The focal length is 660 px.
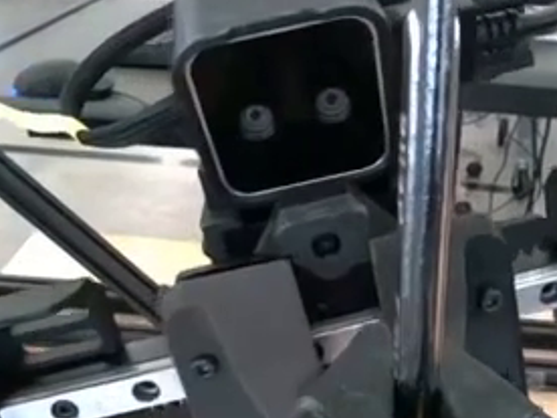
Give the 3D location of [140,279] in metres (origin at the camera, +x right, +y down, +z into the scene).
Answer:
(-0.109, 0.057, 0.535)

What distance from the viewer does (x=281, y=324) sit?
0.144m

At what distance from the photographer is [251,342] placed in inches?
5.61

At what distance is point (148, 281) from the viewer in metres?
0.538

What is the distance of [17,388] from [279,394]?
0.224 ft

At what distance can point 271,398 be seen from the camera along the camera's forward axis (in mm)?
142

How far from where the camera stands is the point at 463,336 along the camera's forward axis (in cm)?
13.6

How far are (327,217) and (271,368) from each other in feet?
0.120

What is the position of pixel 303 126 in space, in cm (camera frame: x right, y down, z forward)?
(0.6, -1.9, 15.3)

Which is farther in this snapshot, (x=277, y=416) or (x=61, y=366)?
(x=61, y=366)

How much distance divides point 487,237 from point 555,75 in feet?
2.253

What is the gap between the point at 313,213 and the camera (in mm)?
154

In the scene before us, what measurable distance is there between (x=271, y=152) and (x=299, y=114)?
0.011 metres

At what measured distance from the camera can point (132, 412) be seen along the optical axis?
163 millimetres

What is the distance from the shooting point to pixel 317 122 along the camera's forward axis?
0.153 m

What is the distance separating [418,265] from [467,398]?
0.017 meters

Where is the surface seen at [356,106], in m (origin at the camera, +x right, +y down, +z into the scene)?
(0.018, -0.024, 0.152)

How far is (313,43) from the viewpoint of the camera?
14.4cm

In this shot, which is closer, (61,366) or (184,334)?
(184,334)
